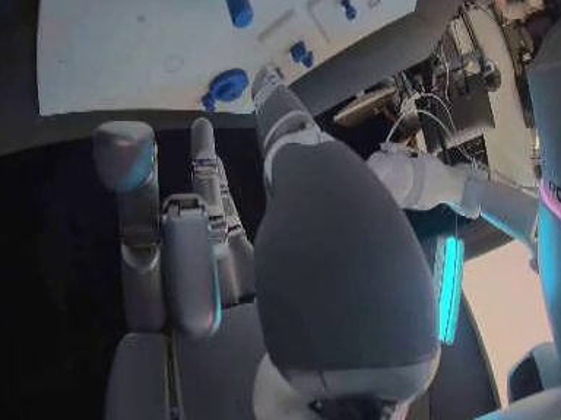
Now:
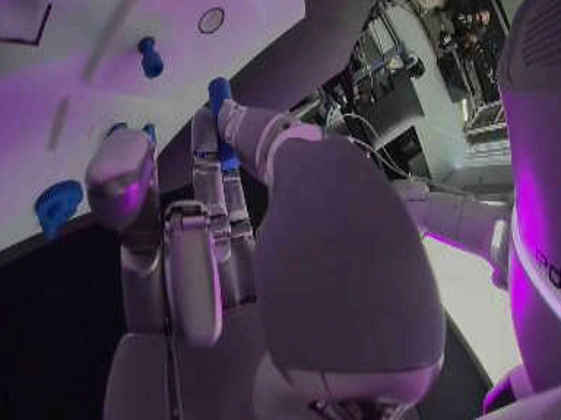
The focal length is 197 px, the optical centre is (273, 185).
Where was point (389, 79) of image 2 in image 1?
[465, 82]
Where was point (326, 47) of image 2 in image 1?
[418, 36]
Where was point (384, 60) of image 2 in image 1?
[463, 62]
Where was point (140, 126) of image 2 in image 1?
[305, 51]
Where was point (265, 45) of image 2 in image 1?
[385, 24]
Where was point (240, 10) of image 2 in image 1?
[384, 0]
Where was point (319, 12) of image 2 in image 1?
[420, 9]
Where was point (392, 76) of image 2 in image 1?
[468, 80]
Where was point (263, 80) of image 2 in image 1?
[373, 49]
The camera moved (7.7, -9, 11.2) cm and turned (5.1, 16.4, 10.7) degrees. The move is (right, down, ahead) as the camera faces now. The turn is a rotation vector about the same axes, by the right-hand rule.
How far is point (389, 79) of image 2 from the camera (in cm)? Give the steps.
In image 1: (465, 82)
Lens distortion: too large to triangulate
Estimated depth ≈ 118.0 cm
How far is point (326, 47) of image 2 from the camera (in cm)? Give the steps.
In image 1: (418, 36)
Lens distortion: too large to triangulate
Estimated depth ≈ 33.1 cm
